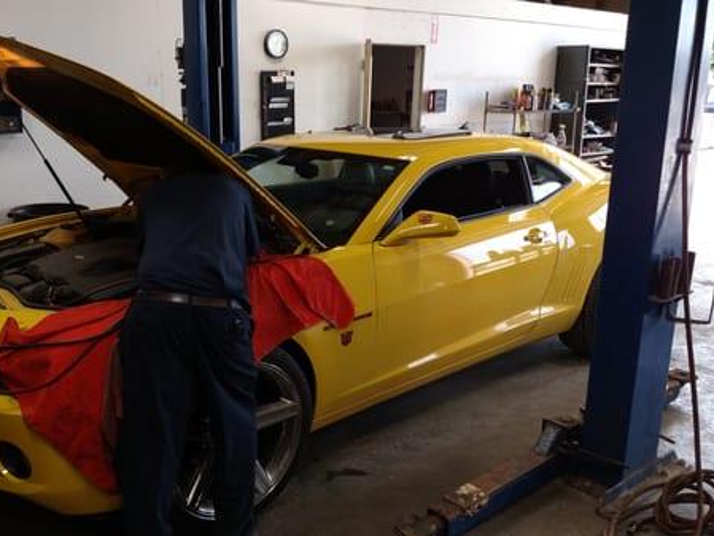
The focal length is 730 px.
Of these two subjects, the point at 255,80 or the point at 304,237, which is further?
the point at 255,80

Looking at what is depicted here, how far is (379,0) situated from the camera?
8.27 metres

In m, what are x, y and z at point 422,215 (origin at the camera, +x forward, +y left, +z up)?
(2.93, -0.26, 0.21)

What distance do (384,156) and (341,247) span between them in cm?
70

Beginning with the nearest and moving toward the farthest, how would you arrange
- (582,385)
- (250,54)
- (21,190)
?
(582,385), (21,190), (250,54)

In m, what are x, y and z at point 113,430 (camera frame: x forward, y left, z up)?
(2.13, 0.72, -0.48)

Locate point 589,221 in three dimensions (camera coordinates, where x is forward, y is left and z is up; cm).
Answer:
(409, -128, 25)

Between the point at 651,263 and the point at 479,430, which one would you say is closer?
the point at 651,263

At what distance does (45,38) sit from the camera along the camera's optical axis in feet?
18.7

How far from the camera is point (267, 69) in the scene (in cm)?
734

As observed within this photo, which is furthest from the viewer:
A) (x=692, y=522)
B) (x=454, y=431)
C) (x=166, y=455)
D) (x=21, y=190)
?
(x=21, y=190)

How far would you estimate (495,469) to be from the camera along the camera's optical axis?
9.59 feet

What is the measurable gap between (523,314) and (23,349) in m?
2.47

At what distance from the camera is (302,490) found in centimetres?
297

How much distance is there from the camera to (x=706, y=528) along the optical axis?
2.78m

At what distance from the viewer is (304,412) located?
275 centimetres

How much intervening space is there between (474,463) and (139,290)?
1779mm

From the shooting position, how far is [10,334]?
226 cm

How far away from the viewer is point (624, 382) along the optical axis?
2.89 m

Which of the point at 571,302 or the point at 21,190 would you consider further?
the point at 21,190

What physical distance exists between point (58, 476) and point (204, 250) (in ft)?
2.63

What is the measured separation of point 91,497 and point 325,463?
1.23m

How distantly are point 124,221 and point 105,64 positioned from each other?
3.26 m
